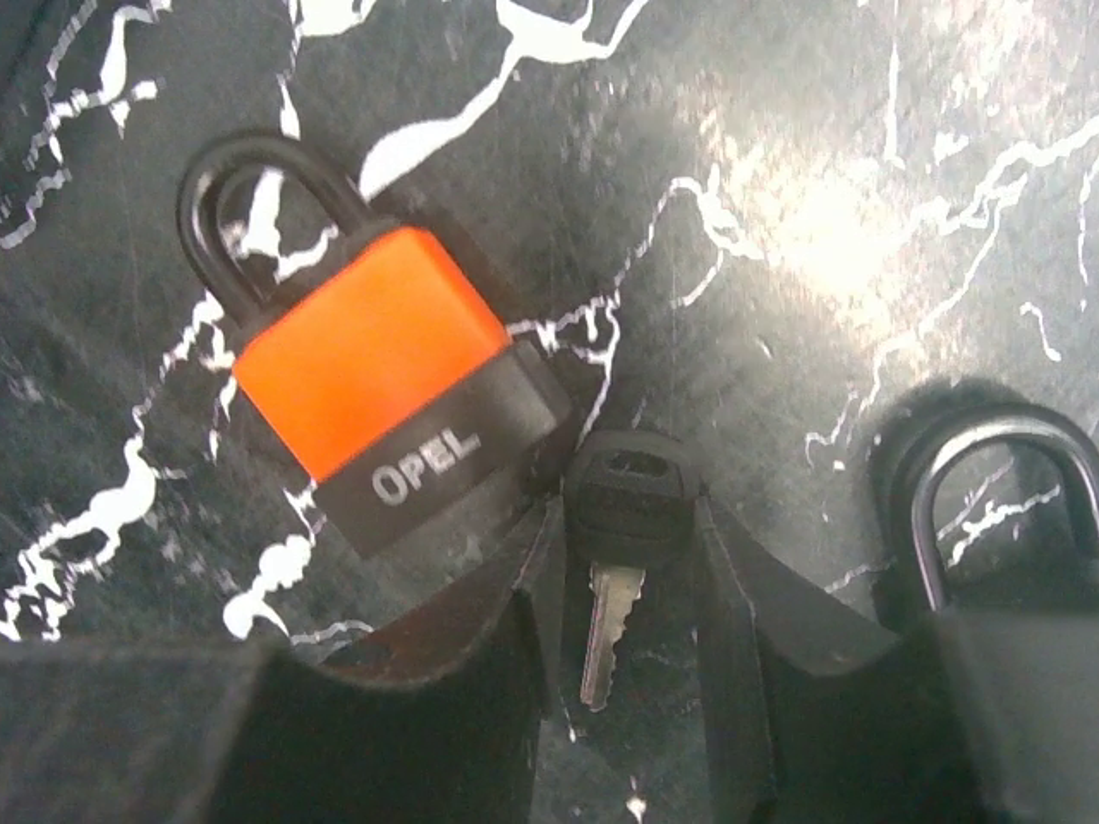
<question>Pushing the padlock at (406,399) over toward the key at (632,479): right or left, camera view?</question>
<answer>right</answer>
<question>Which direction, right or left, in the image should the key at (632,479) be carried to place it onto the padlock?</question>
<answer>left</answer>
